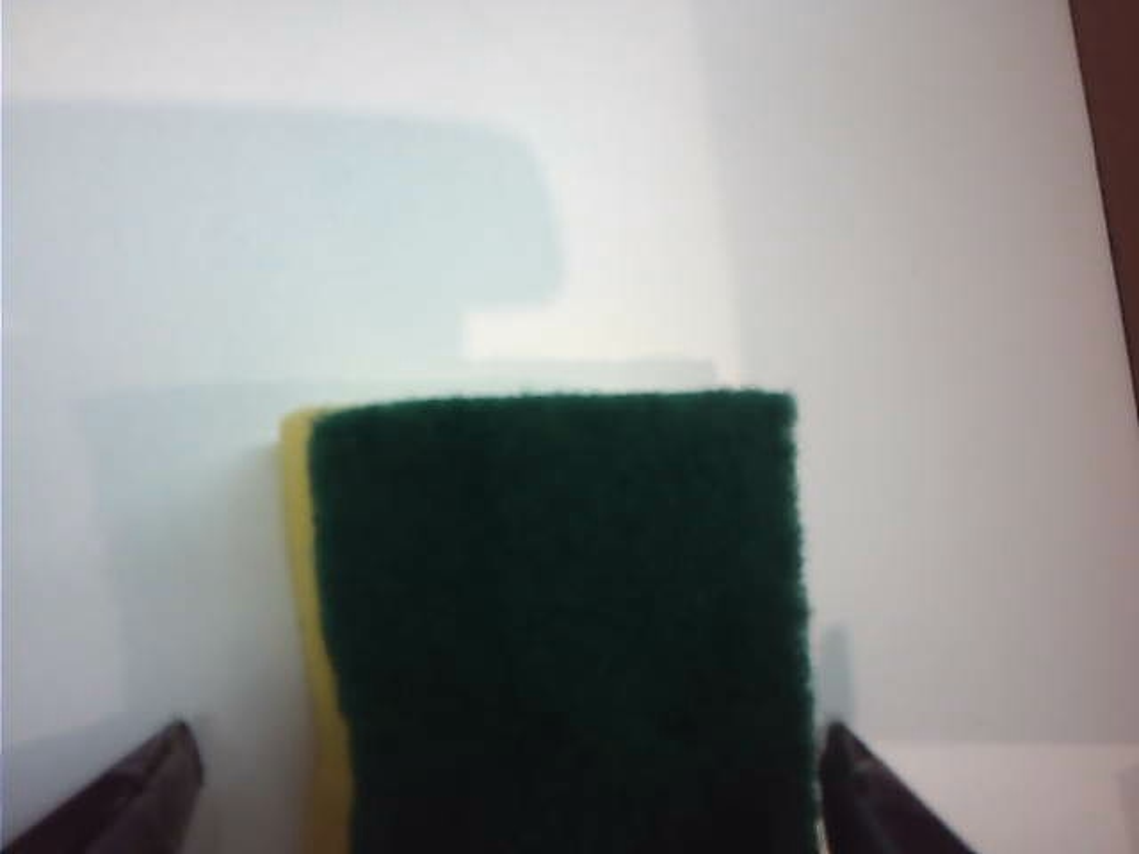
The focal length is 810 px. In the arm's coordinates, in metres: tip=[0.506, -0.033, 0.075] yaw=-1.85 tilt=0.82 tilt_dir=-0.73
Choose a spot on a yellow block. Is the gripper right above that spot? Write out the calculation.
Yellow block: pixel (323, 808)
Where the gripper would land: (490, 744)
Offset right in the picture ~ -0.015 m
Offset up in the picture ~ -0.013 m
Picture right, in the arm's axes = (cos(yaw), sin(yaw)) = (cos(-1.85), sin(-1.85)) = (-0.276, -0.961)
Picture up, in the arm's axes = (-sin(yaw), cos(yaw)) = (0.961, -0.276)
Move = offset right * picture right + offset up * picture up = -0.015 * (-0.276, -0.961) + (-0.013) * (0.961, -0.276) = (-0.008, 0.018) m
Target = tip + move = (0.506, -0.033) + (-0.008, 0.018) = (0.498, -0.015) m
Distance to move = sqrt((-0.008)**2 + 0.018**2) = 0.01970 m
Lined up (within 0.02 m)? 0.01970 < 0.02, so yes
